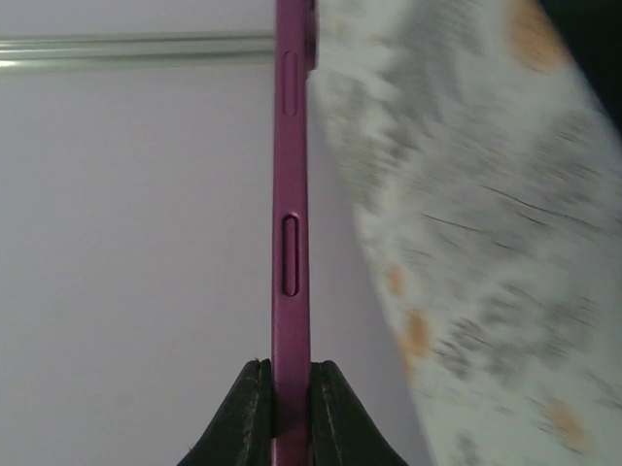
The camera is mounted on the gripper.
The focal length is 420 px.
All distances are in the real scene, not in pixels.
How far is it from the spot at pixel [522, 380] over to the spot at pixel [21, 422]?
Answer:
32.2 centimetres
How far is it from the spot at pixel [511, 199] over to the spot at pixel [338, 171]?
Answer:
25.6 centimetres
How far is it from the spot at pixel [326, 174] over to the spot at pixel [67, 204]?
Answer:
24.7 centimetres
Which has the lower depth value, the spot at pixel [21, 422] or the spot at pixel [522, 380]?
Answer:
the spot at pixel [522, 380]
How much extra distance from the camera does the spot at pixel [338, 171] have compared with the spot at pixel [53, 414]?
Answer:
12.3 centimetres
